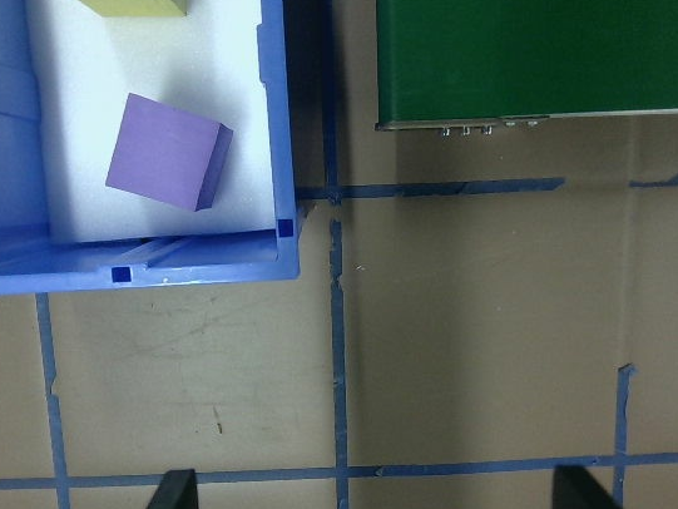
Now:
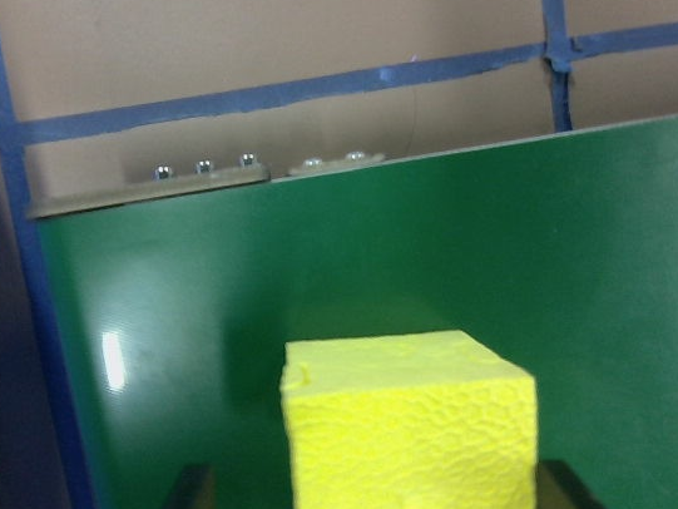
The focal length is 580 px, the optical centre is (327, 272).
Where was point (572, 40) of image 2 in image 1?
out of view
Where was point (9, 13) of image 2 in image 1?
out of view
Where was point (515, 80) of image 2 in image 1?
out of view
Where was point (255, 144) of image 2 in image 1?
out of view
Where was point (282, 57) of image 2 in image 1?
out of view
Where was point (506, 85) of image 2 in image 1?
out of view
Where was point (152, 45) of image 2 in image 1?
out of view
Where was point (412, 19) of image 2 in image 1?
out of view
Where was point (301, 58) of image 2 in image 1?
out of view
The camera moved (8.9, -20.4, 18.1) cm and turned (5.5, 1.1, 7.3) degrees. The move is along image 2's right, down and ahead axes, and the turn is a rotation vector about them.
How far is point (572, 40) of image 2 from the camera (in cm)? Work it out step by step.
In image 1: out of view, so can't triangulate
Depth by eye ≈ 26.4 cm
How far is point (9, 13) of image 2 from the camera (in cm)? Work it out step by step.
In image 1: out of view, so can't triangulate
Depth by eye ≈ 25.5 cm
